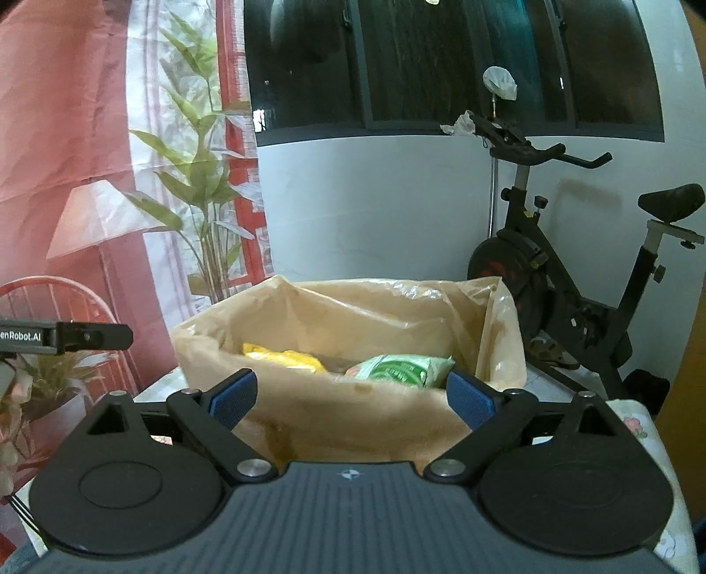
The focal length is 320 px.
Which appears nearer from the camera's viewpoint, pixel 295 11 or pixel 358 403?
pixel 358 403

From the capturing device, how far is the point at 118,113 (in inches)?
18.58

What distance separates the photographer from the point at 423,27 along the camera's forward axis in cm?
131.1

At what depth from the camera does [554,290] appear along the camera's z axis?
107.8cm

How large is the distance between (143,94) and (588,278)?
161.4 cm

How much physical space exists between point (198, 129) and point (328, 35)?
998 millimetres

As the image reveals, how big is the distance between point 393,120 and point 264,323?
4.302 feet

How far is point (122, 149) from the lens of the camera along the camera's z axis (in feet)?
1.65

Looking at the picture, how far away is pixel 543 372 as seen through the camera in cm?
124.4

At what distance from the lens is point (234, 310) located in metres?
0.36

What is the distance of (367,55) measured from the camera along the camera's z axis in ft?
4.10

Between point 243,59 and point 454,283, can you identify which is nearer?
point 454,283

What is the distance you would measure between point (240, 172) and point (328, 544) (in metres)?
0.89

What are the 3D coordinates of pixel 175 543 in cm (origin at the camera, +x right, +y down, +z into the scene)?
(-2.6, 3.7, 3.3)

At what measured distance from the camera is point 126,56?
1.452 feet

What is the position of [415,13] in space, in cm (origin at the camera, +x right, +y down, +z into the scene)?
(35.5, -149.7, 127.6)

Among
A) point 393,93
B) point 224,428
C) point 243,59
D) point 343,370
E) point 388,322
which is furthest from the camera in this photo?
point 393,93

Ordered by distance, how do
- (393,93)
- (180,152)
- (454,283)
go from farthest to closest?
(393,93)
(180,152)
(454,283)

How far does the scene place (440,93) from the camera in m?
1.44

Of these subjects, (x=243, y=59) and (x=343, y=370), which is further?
(x=243, y=59)

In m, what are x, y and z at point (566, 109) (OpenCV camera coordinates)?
(0.995, -0.836, 1.095)

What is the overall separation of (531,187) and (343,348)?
131.2 centimetres

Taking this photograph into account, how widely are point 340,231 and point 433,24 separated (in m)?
1.31
